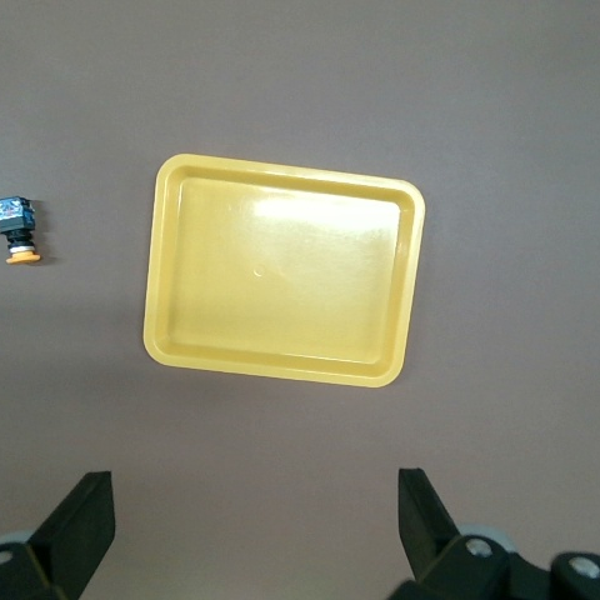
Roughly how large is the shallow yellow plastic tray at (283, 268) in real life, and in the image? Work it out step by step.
Real span ≈ 33.1 cm
Opposite edges: (150, 256), (412, 287)
Span in pixels = √((412 - 150)² + (287 - 256)²) = 264 px
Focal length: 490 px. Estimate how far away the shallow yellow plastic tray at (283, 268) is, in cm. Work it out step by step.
Distance = focal length · real span / span in pixels = 490 · 33.1 / 264 = 61.4 cm
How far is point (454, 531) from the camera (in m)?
0.11
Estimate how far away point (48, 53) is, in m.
0.60
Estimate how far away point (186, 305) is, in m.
0.63
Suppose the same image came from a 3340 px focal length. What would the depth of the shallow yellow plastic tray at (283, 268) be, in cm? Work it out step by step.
Distance = focal length · real span / span in pixels = 3340 · 33.1 / 264 = 418.8 cm
